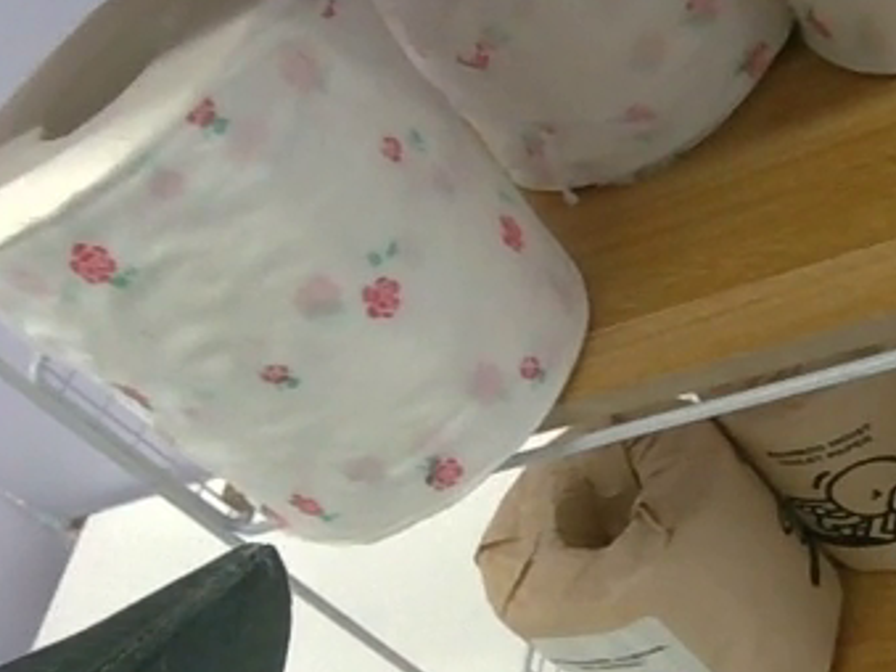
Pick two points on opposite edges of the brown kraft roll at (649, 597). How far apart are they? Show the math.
True span ≈ 10.2 cm
Edge pixels: (566, 668), (773, 495)
Apparent span = √((773 − 566)² + (668 − 495)²) = 270 px
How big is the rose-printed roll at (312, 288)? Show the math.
True span ≈ 14.3 cm
Edge pixels: (66, 41), (492, 468)
Apparent span = √((492 − 66)² + (468 − 41)²) = 603 px
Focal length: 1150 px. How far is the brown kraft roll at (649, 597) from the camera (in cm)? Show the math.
Distance from the camera = focal length × true span / apparent span = 1150 × 10.2 / 270 = 43.4 cm
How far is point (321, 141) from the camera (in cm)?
23.0
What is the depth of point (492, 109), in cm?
31.6
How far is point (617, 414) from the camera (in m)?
0.284
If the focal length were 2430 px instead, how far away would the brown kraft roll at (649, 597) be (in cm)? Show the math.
Distance from the camera = focal length × true span / apparent span = 2430 × 10.2 / 270 = 91.8 cm
